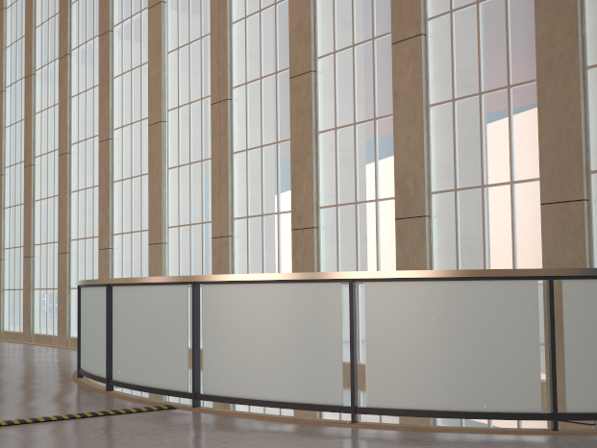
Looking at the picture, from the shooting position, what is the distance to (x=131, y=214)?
84.4 feet

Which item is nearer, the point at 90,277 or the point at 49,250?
the point at 90,277

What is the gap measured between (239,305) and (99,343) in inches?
149

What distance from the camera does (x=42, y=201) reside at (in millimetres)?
31281

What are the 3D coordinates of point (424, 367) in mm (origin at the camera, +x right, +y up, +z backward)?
(1407, -1613, -9624)

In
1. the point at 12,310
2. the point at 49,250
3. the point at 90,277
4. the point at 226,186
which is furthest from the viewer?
the point at 12,310

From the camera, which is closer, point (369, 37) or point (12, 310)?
point (369, 37)

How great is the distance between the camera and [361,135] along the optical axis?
58.9 ft

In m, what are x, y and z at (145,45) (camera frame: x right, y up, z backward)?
(-4.61, 5.37, -25.47)

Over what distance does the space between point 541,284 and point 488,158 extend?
246cm

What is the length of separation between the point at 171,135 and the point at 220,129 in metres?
2.74

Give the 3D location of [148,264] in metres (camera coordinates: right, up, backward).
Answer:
(-4.37, -1.19, -24.54)

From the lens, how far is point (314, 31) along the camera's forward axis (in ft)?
63.1

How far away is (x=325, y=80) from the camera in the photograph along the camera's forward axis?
745 inches

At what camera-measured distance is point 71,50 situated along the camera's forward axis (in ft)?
97.3

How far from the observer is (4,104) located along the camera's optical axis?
34.6 metres

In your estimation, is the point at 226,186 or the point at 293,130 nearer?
the point at 293,130

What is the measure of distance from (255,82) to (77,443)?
1371 centimetres

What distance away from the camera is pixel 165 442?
867 cm

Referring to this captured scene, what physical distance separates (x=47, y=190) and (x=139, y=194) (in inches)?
279

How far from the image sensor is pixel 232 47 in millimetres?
21784

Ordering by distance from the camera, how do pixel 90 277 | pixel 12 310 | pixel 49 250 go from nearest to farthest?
pixel 90 277
pixel 49 250
pixel 12 310

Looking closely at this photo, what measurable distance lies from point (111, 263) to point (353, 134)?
1139 cm
